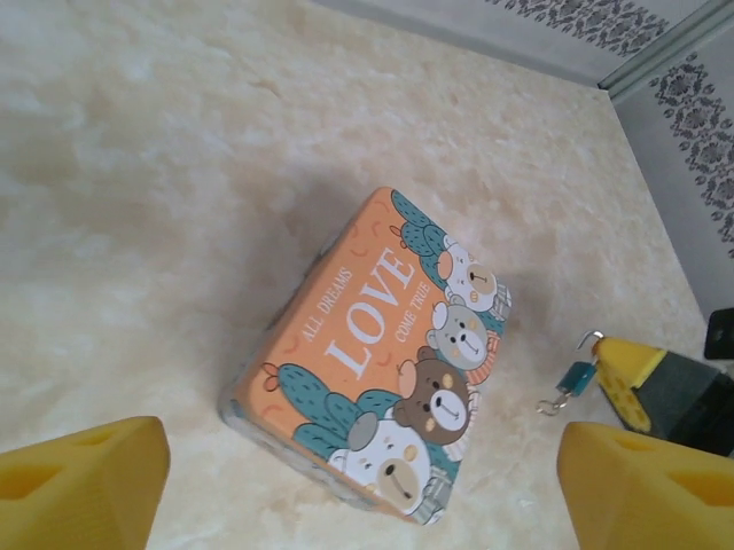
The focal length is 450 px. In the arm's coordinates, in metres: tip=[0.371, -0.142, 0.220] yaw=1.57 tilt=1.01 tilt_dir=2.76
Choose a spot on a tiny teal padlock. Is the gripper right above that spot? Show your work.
Tiny teal padlock: pixel (582, 376)
Going straight down, the gripper lands at: (180, 475)
Error right in the image ≈ 0.244 m
Error up in the image ≈ 0.067 m
Image right, in the arm's axes = (cos(yaw), sin(yaw)) = (cos(1.57), sin(1.57)) = (0.001, 1.000)
Image up, in the arm's axes = (-sin(yaw), cos(yaw)) = (-1.000, 0.001)
Move = error right × image right + error up × image up = 0.244 × (0.001, 1.000) + 0.067 × (-1.000, 0.001) = (-0.067, 0.244) m
Target = tip + move = (0.371, -0.142) + (-0.067, 0.244) = (0.304, 0.102) m
Length of the move = √((-0.067)² + 0.244²) = 0.253 m
Lined up (within 0.02 m)? 0.253 ≥ 0.02, so no
